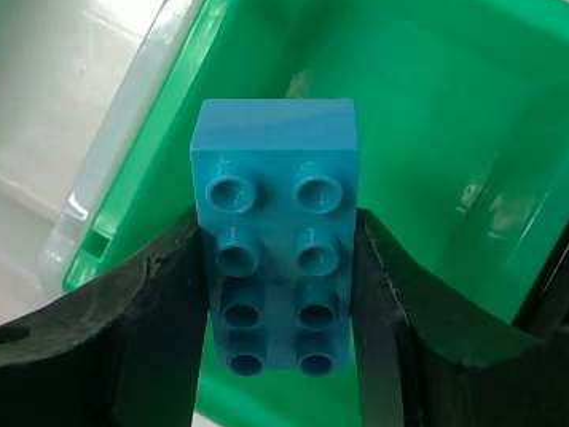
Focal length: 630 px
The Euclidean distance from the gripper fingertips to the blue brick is 2.4 centimeters.
